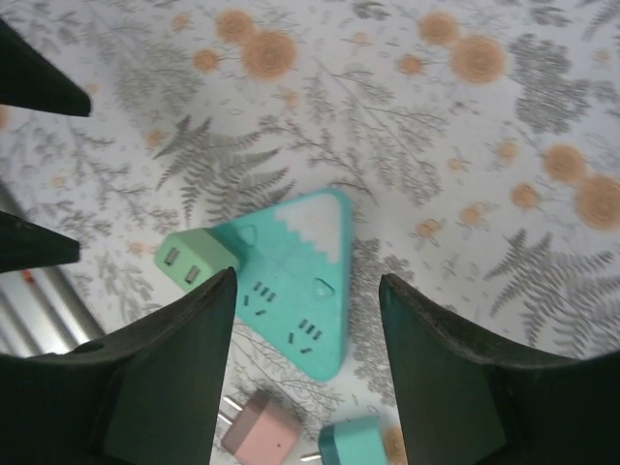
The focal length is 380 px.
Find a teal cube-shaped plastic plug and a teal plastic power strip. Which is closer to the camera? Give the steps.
Teal cube-shaped plastic plug: at (190, 256), depth ≈ 23.2 cm
Teal plastic power strip: at (287, 249), depth ≈ 26.9 cm
Comparison: 23.2 < 26.9
Closer to the camera: teal cube-shaped plastic plug
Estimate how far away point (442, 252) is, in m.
0.295
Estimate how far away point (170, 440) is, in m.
0.081
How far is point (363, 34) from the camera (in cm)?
31.9
